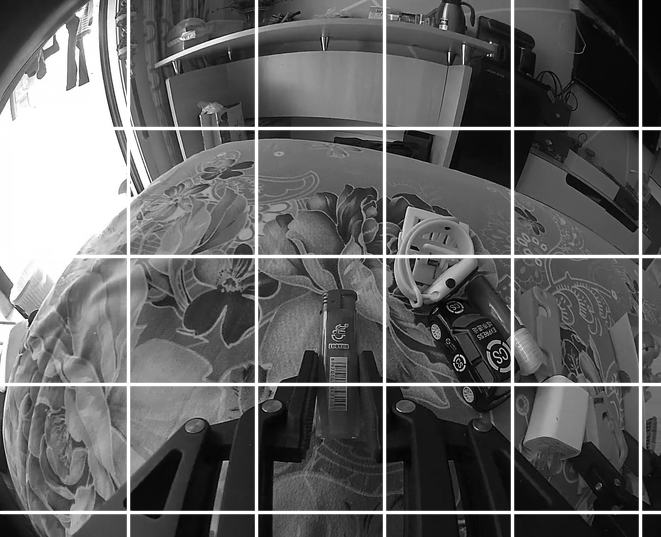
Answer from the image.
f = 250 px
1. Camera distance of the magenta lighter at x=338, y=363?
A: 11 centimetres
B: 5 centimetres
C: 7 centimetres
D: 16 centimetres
A
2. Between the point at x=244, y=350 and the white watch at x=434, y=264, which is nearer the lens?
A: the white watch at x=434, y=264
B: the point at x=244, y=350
B
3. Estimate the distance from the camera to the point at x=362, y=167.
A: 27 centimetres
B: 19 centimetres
A
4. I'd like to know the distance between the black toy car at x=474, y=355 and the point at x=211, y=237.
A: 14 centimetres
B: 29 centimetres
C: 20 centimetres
C
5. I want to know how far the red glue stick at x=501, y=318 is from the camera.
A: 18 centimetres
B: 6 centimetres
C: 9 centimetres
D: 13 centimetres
D
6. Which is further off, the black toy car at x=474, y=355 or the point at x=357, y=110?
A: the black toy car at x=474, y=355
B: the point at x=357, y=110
B
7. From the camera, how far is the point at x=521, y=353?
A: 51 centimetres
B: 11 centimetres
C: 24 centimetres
B
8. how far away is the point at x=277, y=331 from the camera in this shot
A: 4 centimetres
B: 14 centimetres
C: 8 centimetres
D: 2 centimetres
B
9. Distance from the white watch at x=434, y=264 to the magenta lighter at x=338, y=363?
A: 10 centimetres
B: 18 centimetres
A
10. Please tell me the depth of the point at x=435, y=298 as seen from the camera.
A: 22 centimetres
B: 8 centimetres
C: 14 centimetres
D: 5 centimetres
C
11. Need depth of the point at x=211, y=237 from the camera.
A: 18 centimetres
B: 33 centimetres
A
